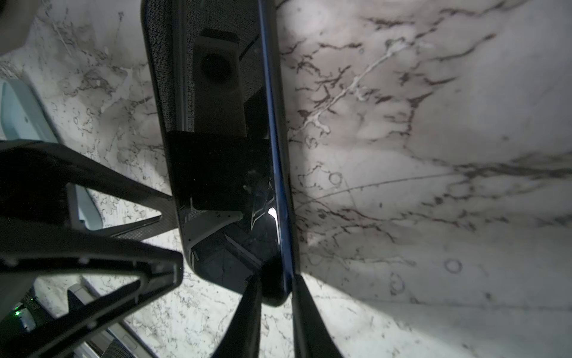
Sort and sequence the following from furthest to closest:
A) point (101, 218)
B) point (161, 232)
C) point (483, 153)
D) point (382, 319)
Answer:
1. point (101, 218)
2. point (161, 232)
3. point (382, 319)
4. point (483, 153)

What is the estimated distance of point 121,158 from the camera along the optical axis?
0.15 m

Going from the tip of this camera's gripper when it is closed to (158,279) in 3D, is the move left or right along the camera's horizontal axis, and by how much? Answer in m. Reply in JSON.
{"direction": "left", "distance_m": 0.048}

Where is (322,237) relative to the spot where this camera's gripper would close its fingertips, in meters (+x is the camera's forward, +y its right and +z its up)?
(0.002, 0.022, 0.021)

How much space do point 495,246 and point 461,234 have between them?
1.0 cm

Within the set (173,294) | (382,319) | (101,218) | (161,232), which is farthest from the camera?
(101,218)

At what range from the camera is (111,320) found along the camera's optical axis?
7.7cm

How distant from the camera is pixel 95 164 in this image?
0.11 m

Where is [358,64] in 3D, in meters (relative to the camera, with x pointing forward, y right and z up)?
(0.076, 0.031, 0.039)

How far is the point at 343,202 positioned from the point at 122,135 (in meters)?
0.15

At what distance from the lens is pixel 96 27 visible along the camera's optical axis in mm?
132

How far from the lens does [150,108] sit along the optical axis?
0.13m

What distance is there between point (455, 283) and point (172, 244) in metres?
0.16

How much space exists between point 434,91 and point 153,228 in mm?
156

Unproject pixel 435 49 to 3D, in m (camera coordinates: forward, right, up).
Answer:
(0.067, 0.053, 0.039)

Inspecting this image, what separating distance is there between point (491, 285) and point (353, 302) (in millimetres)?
52

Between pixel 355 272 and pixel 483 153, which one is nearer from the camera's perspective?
pixel 483 153

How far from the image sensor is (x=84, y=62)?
0.472ft

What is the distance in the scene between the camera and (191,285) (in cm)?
14.6

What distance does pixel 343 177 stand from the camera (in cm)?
8.7

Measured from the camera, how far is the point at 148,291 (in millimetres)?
82

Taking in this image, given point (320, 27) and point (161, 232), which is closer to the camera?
point (320, 27)

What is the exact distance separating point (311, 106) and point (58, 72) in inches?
8.32

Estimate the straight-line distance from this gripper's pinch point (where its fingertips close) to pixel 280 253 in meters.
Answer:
0.01

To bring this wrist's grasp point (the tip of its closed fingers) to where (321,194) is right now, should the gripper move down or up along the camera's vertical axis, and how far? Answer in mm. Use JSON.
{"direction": "up", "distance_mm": 41}

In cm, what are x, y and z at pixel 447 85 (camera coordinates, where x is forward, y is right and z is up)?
(6.7, 5.7, 2.8)

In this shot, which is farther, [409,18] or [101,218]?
[101,218]
